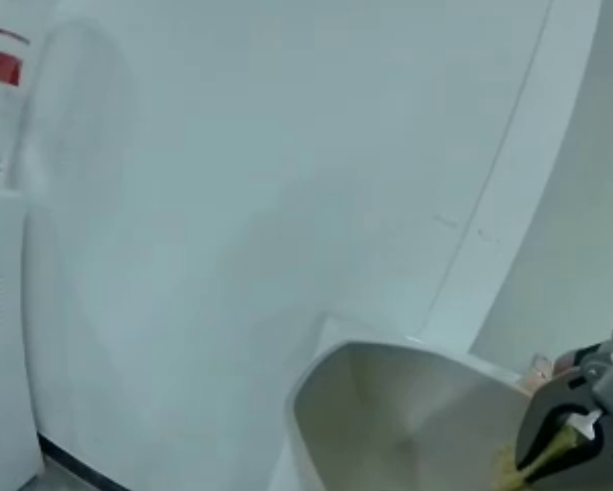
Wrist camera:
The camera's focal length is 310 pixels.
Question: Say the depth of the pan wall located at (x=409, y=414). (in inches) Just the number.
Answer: 9.3

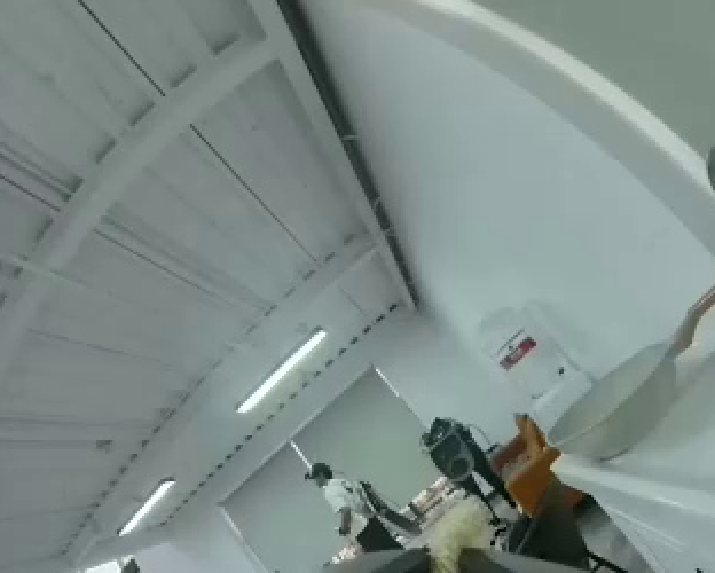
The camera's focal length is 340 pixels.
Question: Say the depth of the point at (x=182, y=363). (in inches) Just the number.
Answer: 112.3

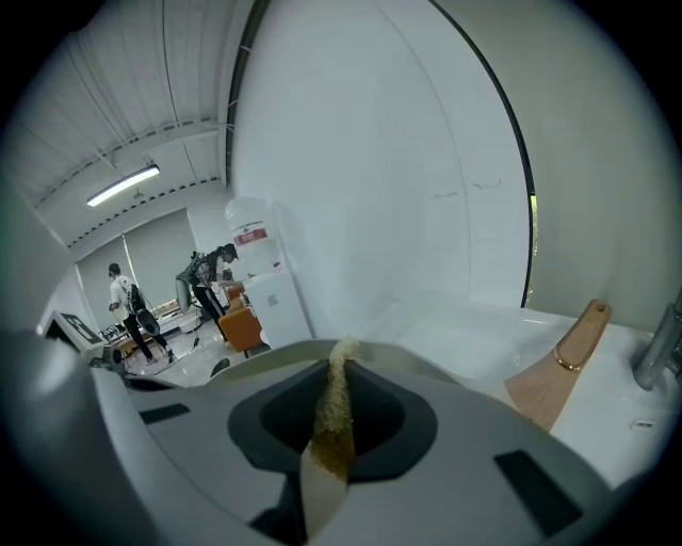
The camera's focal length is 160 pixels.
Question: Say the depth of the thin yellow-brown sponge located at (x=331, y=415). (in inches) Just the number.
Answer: 3.5

